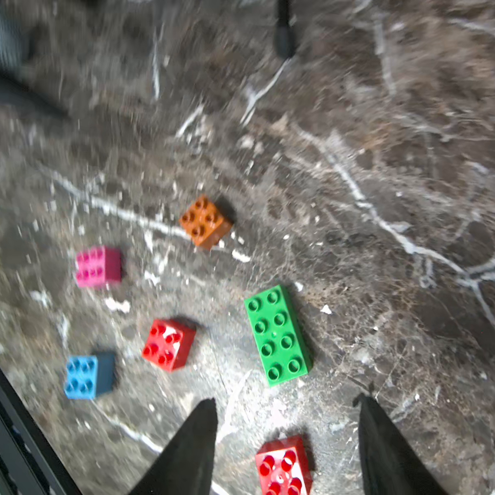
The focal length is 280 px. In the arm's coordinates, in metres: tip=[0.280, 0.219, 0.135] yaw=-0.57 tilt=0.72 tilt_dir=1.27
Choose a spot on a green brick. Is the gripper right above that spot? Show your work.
Green brick: at (287, 363)
Spot straight below the gripper: (320, 363)
Error right in the image ≈ -0.022 m
Error up in the image ≈ 0.001 m
Image right, in the arm's axes = (cos(yaw), sin(yaw)) = (cos(-0.57), sin(-0.57)) = (0.842, -0.540)
Image up, in the arm's axes = (-sin(yaw), cos(yaw)) = (0.540, 0.842)
Move = error right · image right + error up · image up = -0.022 · (0.842, -0.540) + 0.001 · (0.540, 0.842) = (-0.018, 0.013) m
Goal = tip + move = (0.280, 0.219) + (-0.018, 0.013) = (0.262, 0.232) m
Distance to move = √((-0.018)² + 0.013²) = 0.022 m
Lined up (within 0.02 m)? 0.022 ≥ 0.02, so no
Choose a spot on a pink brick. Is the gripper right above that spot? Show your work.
Pink brick: at (100, 260)
Spot straight below the gripper: (320, 363)
Error right in the image ≈ -0.205 m
Error up in the image ≈ 0.080 m
Image right, in the arm's axes = (cos(yaw), sin(yaw)) = (cos(-0.57), sin(-0.57)) = (0.842, -0.540)
Image up, in the arm's axes = (-sin(yaw), cos(yaw)) = (0.540, 0.842)
Move = error right · image right + error up · image up = -0.205 · (0.842, -0.540) + 0.080 · (0.540, 0.842) = (-0.129, 0.178) m
Goal = tip + move = (0.280, 0.219) + (-0.129, 0.178) = (0.151, 0.397) m
Distance to move = √((-0.129)² + 0.178²) = 0.220 m
Lined up (within 0.02 m)? 0.220 ≥ 0.02, so no
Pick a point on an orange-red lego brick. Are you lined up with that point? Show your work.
Orange-red lego brick: at (204, 222)
Spot straight below the gripper: (320, 363)
Error right in the image ≈ -0.095 m
Error up in the image ≈ 0.106 m
Image right, in the arm's axes = (cos(yaw), sin(yaw)) = (cos(-0.57), sin(-0.57)) = (0.842, -0.540)
Image up, in the arm's axes = (-sin(yaw), cos(yaw)) = (0.540, 0.842)
Move = error right · image right + error up · image up = -0.095 · (0.842, -0.540) + 0.106 · (0.540, 0.842) = (-0.023, 0.141) m
Goal = tip + move = (0.280, 0.219) + (-0.023, 0.141) = (0.257, 0.360) m
Distance to move = √((-0.023)² + 0.141²) = 0.143 m
Lined up (within 0.02 m)? 0.143 ≥ 0.02, so no
